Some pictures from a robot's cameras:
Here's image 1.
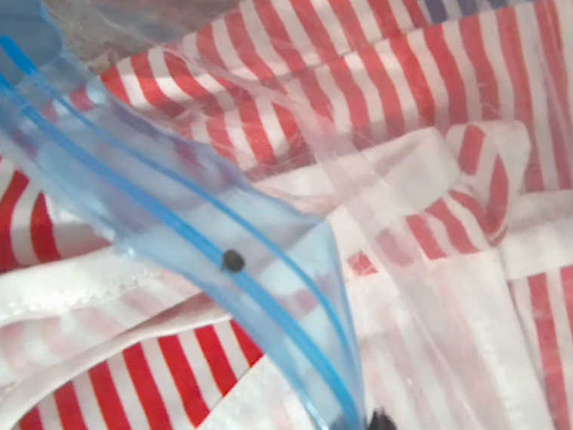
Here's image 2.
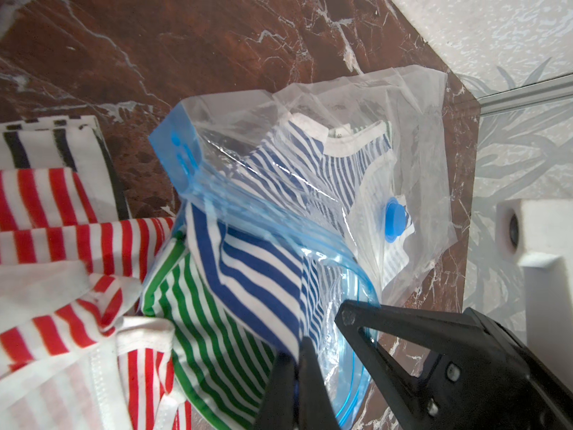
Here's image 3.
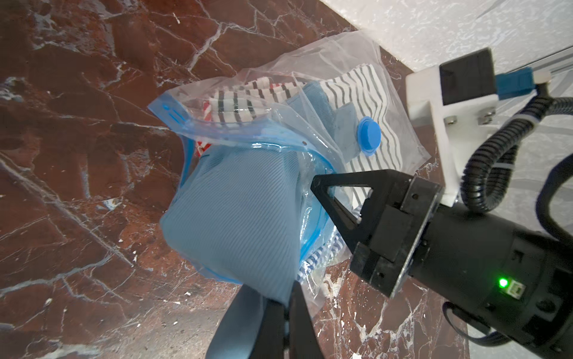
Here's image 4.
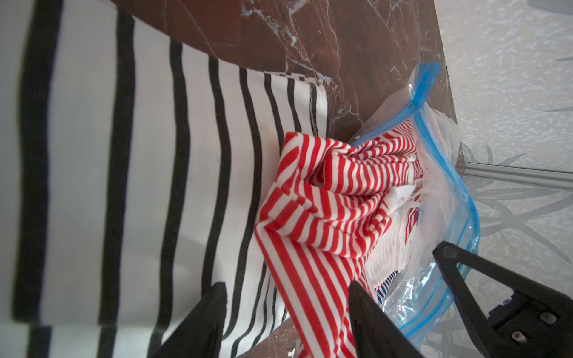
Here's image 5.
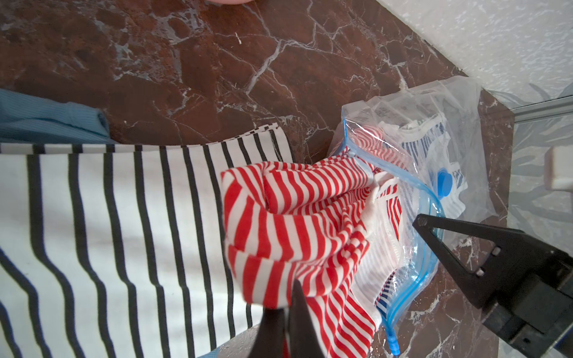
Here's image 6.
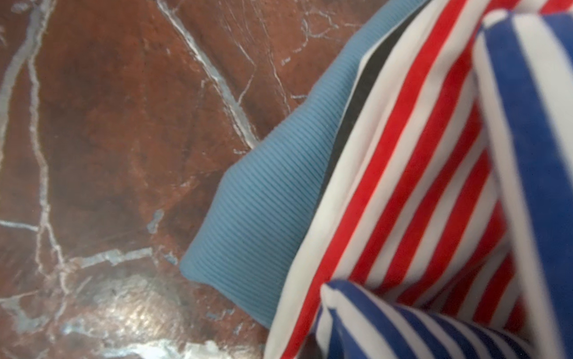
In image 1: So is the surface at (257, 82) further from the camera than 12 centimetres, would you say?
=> Yep.
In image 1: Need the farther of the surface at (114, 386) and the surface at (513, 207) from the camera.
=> The surface at (114, 386).
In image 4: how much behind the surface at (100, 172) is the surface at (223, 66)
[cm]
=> 4.5 centimetres.
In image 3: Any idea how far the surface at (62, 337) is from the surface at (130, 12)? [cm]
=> 28.7 centimetres.
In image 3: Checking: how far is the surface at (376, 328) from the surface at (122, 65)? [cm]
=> 48.9 centimetres.
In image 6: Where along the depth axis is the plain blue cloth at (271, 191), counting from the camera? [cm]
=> 9.9 centimetres.
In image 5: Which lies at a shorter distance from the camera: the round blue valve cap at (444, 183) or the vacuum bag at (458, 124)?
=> The round blue valve cap.
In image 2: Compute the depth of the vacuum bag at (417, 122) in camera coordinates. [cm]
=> 36.4 centimetres.
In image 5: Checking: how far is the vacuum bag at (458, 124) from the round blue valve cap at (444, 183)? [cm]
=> 14.9 centimetres.
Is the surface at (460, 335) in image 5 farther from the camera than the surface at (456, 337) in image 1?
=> Yep.
